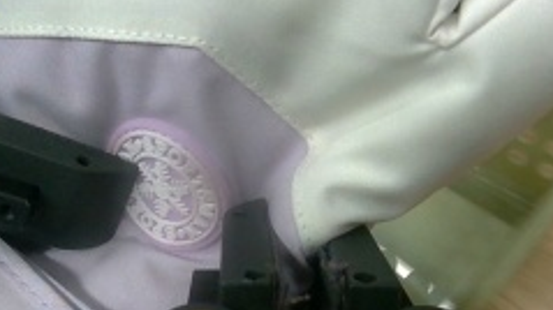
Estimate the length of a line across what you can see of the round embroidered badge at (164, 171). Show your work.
Physical size ≈ 2.6 cm
Endpoints: (151, 121), (185, 246)
Size in the image = √((185 − 151)² + (246 − 121)²) = 130 px
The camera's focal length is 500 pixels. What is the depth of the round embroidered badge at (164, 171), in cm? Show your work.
Distance = focal length × physical size ÷ size in the image = 500 × 2.6 ÷ 130 = 10.0 cm
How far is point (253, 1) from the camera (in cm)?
7.9
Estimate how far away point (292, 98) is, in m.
0.09
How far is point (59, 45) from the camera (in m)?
0.08
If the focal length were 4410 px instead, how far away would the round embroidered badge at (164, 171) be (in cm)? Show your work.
Distance = focal length × physical size ÷ size in the image = 4410 × 2.6 ÷ 130 = 88.2 cm
